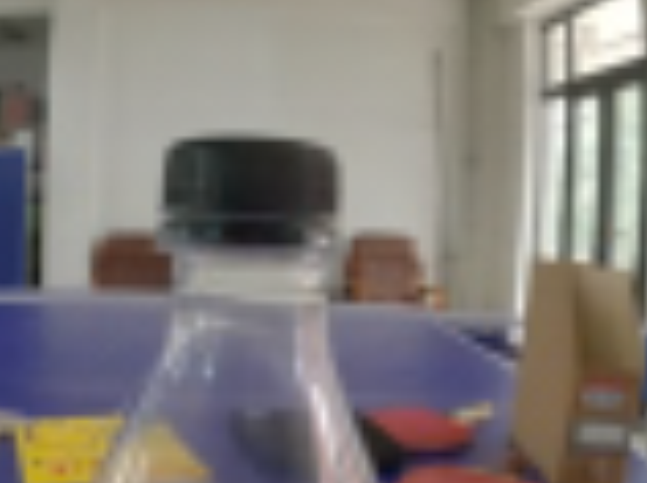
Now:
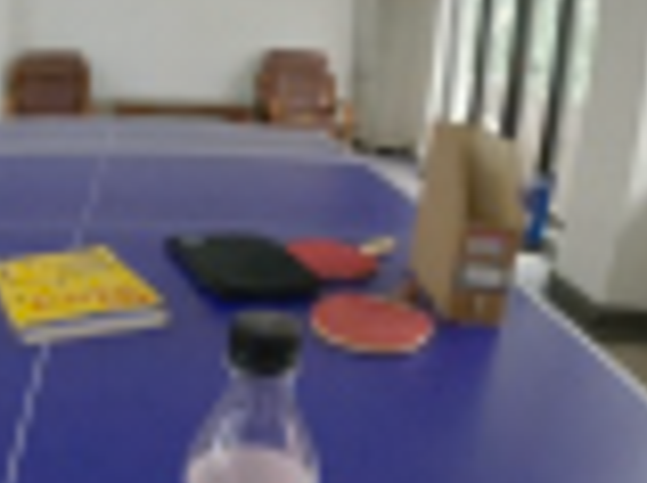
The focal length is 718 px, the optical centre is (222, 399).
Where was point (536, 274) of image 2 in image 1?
[643, 447]
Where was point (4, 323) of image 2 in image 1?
out of view
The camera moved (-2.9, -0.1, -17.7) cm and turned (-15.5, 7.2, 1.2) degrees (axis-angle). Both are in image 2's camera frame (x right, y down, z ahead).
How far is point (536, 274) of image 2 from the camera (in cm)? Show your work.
Same point in image 1: (643, 447)
Lens distortion: too large to triangulate
Depth ≈ 355.9 cm
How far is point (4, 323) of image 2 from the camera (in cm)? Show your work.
Same point in image 1: out of view, so can't triangulate
Depth ≈ 87.7 cm
